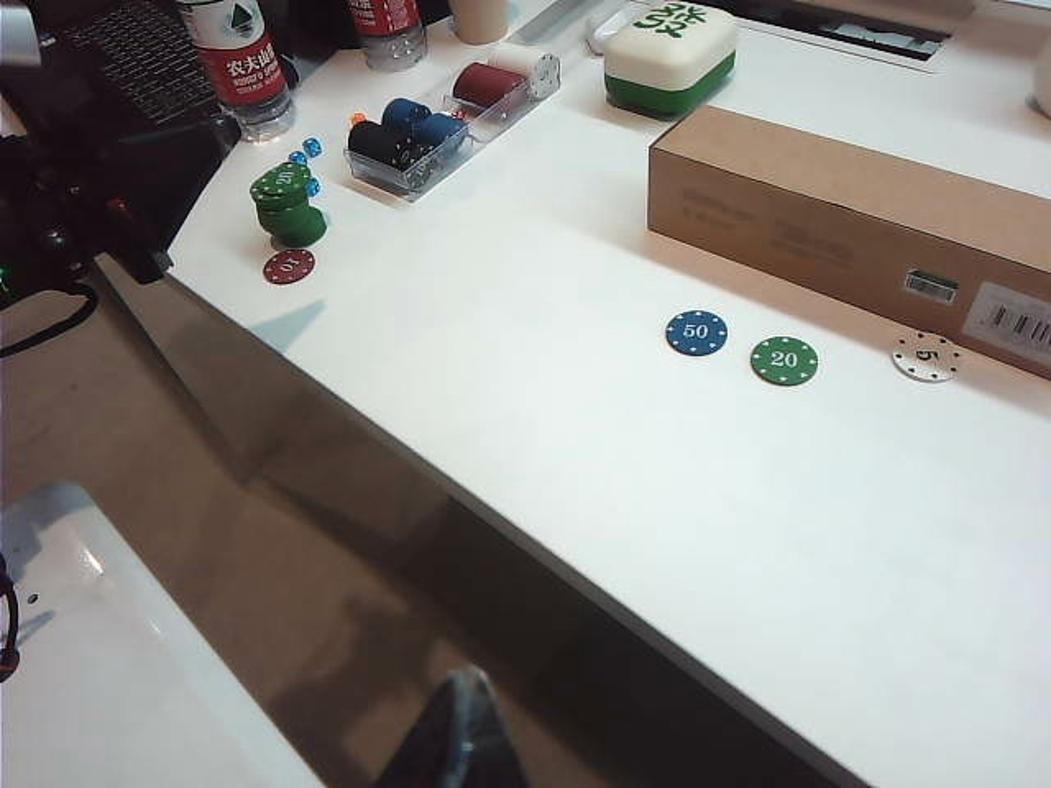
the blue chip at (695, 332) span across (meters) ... 0.038
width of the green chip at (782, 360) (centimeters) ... 3.8
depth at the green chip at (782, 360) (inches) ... 17.8
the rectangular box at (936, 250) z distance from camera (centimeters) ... 41.6
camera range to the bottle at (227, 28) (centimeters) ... 62.8
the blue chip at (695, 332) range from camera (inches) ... 18.7
